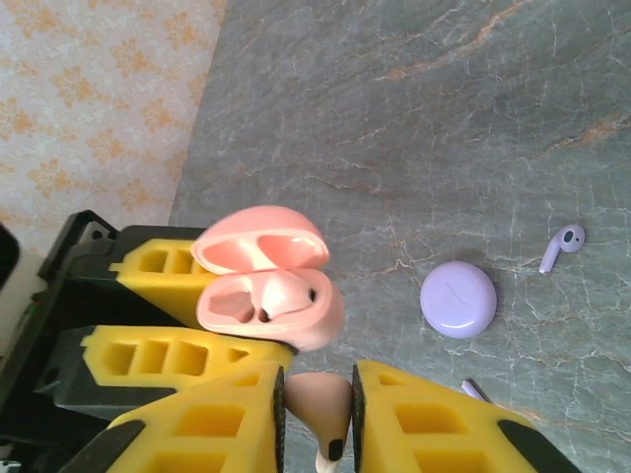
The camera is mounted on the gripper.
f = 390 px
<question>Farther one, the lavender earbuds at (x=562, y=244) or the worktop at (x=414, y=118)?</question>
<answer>worktop</answer>
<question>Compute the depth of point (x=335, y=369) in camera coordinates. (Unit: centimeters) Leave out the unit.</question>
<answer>33.2</answer>
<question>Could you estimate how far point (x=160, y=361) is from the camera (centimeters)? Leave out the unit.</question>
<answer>12.5</answer>
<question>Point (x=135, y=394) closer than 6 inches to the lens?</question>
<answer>yes</answer>
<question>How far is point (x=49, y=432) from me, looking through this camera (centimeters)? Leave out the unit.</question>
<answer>12.5</answer>
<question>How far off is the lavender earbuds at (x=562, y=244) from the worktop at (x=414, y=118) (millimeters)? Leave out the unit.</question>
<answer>151</answer>
